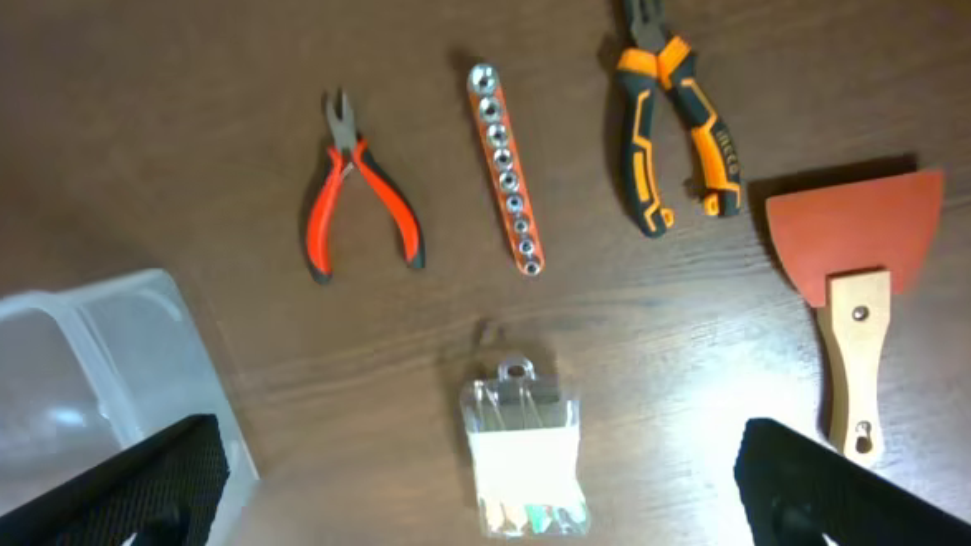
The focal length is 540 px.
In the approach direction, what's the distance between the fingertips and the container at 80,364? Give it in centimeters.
About 21.4 centimeters
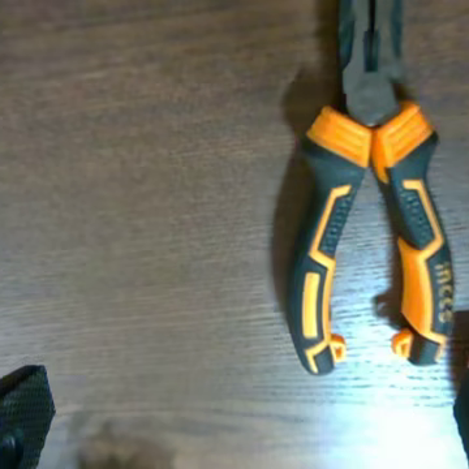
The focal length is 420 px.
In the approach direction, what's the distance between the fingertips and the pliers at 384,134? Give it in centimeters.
About 6.2 centimeters
